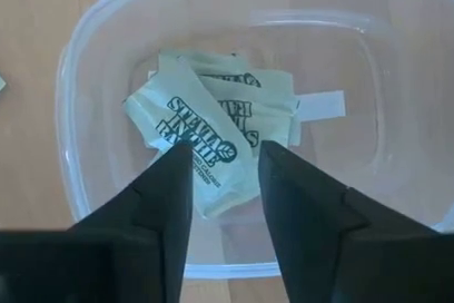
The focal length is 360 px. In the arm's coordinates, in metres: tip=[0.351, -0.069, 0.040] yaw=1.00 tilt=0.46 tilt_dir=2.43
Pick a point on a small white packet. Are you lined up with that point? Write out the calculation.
Small white packet: at (176, 114)
Spot straight below the gripper: (217, 157)
Gap right in the picture ≈ -0.016 m
Gap up in the picture ≈ 0.017 m
Picture right, in the arm's axes = (cos(yaw), sin(yaw)) = (cos(1.00), sin(1.00)) = (0.540, 0.841)
Picture up, in the arm's axes = (-sin(yaw), cos(yaw)) = (-0.841, 0.540)
Move = gap right × picture right + gap up × picture up = -0.016 × (0.540, 0.841) + 0.017 × (-0.841, 0.540) = (-0.023, -0.004) m
Goal = tip + move = (0.351, -0.069) + (-0.023, -0.004) = (0.328, -0.073) m
Distance to move = √((-0.023)² + (-0.004)²) = 0.023 m
Lined up (within 0.02 m)? 0.023 ≥ 0.02, so no
